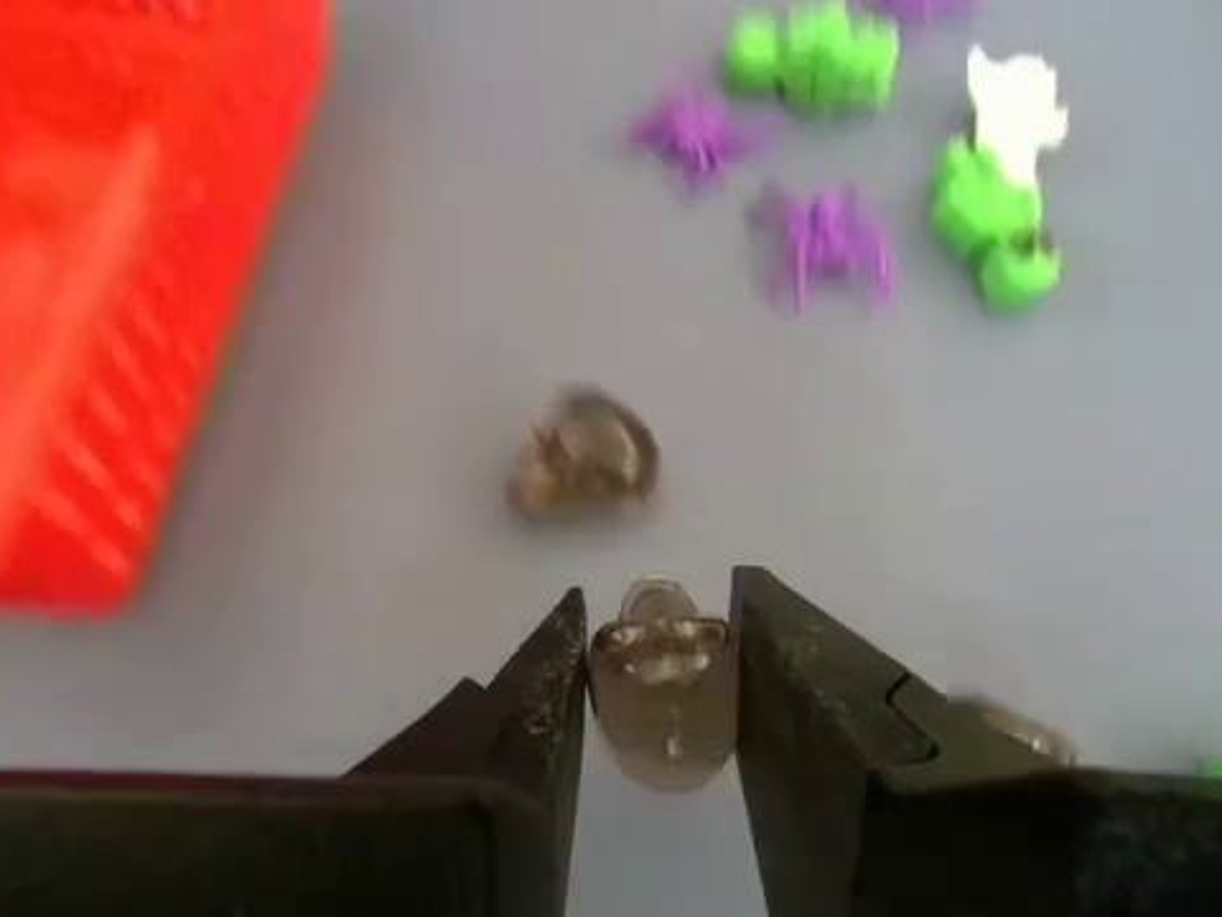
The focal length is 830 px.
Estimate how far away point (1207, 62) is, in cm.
19.4
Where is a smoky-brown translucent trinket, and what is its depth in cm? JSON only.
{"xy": [668, 650], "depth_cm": 8.8}
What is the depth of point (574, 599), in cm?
9.6
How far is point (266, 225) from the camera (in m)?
0.155
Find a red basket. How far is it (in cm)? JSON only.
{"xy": [11, 156], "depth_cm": 15.9}
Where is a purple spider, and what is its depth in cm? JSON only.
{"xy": [831, 238], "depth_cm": 16.2}
